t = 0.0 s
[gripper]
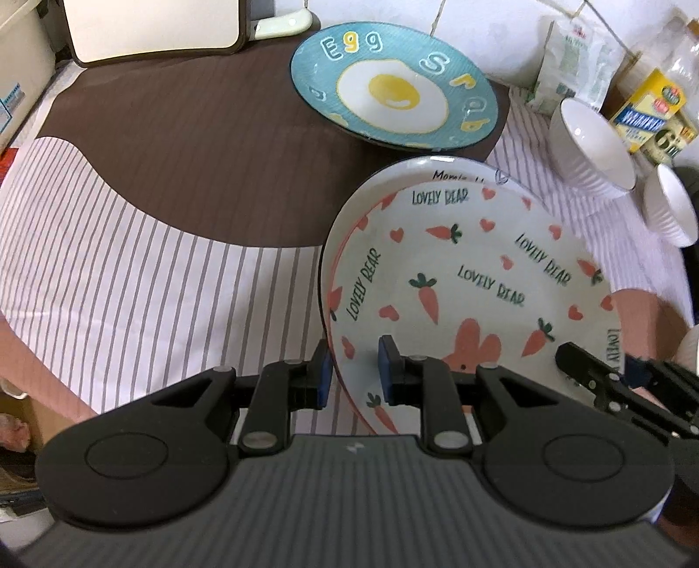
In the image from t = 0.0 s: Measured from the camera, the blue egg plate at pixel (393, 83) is 292 millimetres away.
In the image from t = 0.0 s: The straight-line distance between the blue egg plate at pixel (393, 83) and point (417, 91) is 26 millimetres.
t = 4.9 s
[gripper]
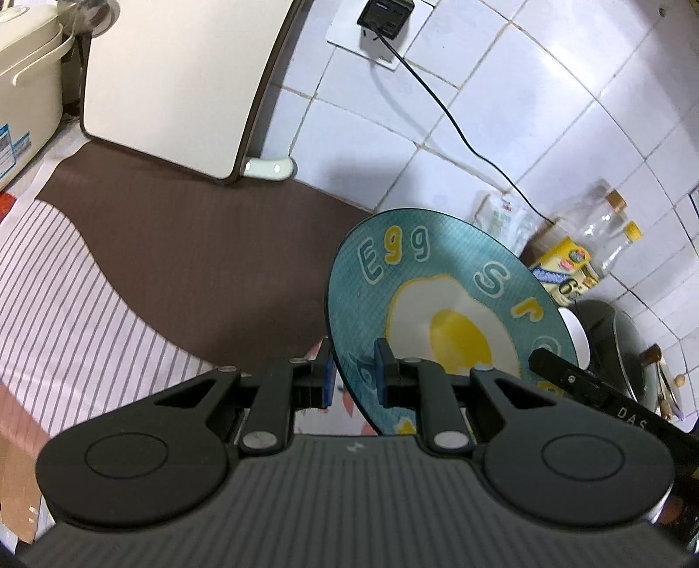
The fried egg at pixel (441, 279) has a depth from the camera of 235 millimetres.
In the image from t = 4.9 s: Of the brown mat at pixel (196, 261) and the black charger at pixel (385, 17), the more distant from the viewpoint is the brown mat.
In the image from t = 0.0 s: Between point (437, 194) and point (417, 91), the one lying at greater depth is point (417, 91).
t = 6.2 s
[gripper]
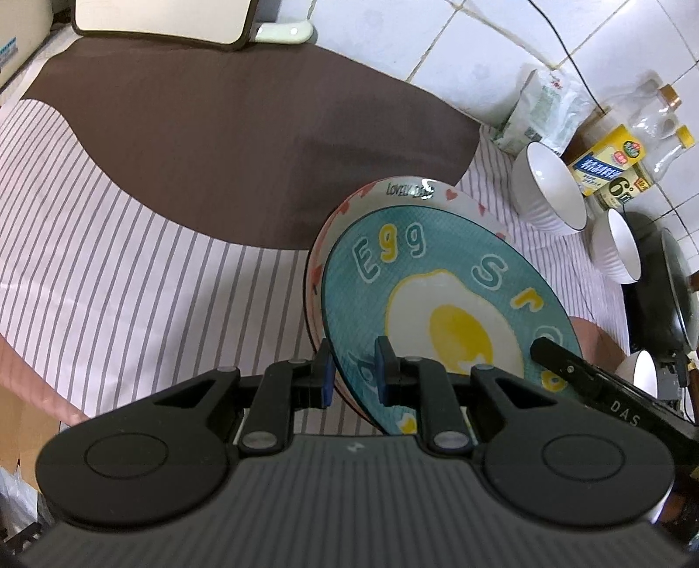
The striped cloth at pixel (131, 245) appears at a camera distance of 195 millimetres.
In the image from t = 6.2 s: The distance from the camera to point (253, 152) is 256 millimetres.
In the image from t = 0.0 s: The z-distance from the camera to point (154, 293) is 200 millimetres.
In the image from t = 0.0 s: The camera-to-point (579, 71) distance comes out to 258 millimetres.
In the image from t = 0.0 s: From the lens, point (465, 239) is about 211 millimetres away.
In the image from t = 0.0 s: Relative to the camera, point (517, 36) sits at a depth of 280 millimetres.
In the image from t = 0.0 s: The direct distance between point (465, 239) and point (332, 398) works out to 136 millimetres.
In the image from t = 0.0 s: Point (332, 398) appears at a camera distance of 192 millimetres.
